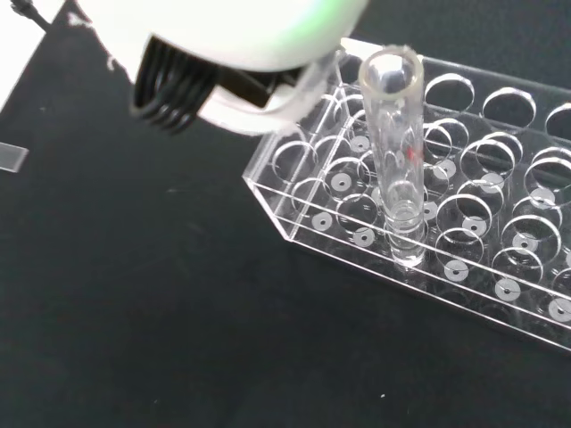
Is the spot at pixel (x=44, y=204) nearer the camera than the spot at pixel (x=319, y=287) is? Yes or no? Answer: no
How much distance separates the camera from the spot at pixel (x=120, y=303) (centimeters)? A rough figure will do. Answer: 30 cm
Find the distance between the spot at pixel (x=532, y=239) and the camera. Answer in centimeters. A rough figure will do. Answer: 26 cm
